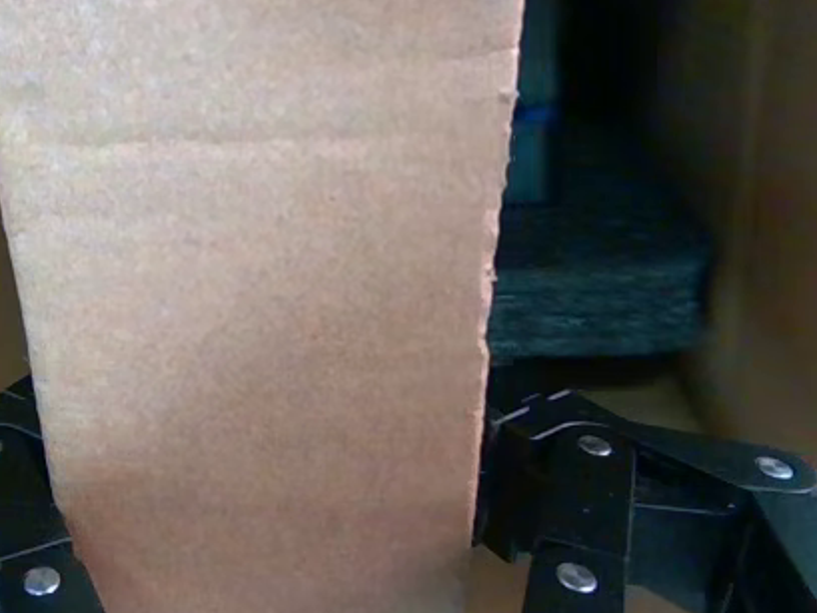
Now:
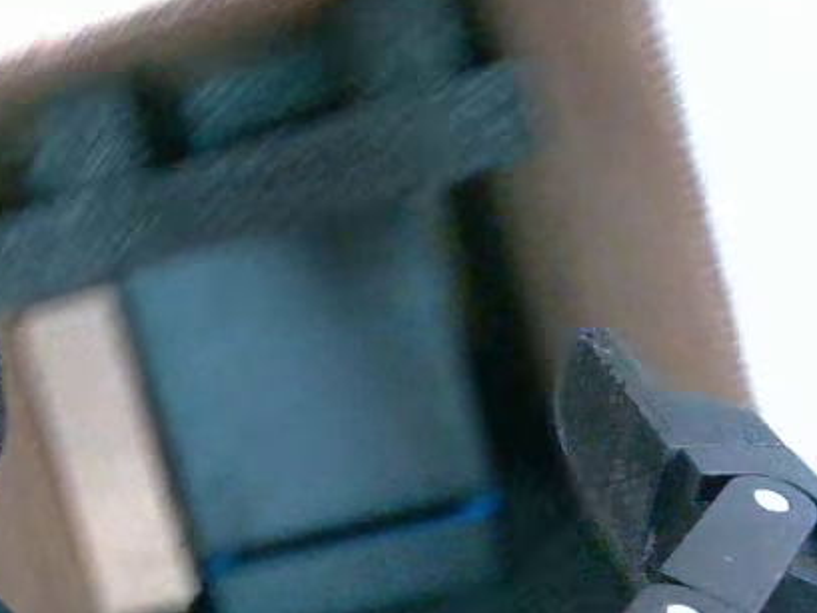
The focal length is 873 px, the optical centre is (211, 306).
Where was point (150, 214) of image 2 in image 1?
out of view
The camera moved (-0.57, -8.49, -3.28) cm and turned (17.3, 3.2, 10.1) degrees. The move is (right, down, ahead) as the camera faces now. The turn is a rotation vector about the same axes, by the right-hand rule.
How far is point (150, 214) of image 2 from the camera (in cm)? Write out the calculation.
Match in image 1: out of view, so can't triangulate
Estimated depth ≈ 36.8 cm
